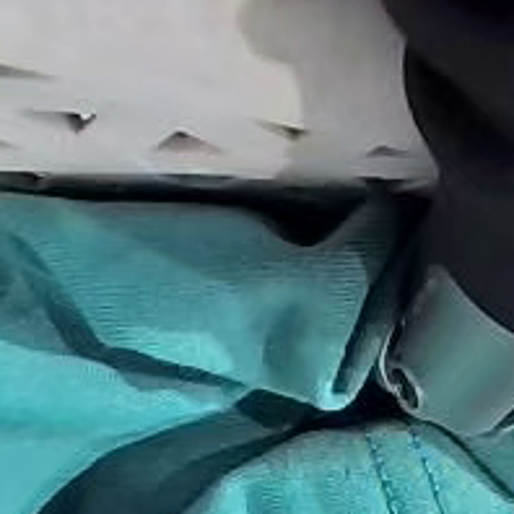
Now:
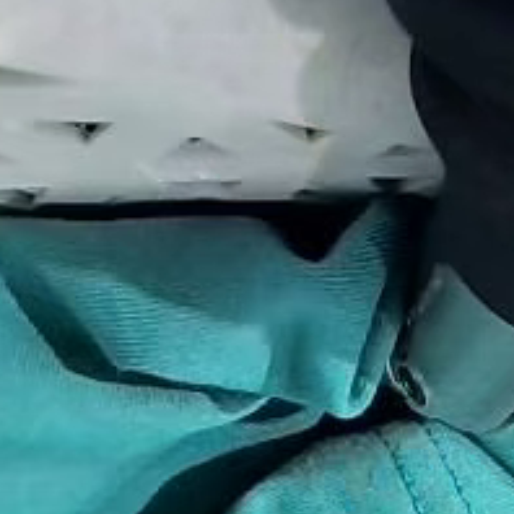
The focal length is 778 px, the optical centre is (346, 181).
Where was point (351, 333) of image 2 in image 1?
moved
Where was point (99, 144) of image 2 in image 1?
moved
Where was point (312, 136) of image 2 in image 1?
moved
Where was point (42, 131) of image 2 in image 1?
moved
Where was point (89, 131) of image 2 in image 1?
moved
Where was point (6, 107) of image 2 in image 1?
moved
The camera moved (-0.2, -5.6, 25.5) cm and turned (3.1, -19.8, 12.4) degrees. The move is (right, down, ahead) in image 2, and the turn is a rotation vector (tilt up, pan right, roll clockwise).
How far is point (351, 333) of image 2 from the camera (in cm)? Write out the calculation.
Match in image 1: it moved, so can't triangulate
Depth ~ 9.0 cm
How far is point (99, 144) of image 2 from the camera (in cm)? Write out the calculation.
Match in image 1: it moved, so can't triangulate
Depth ~ 7.6 cm
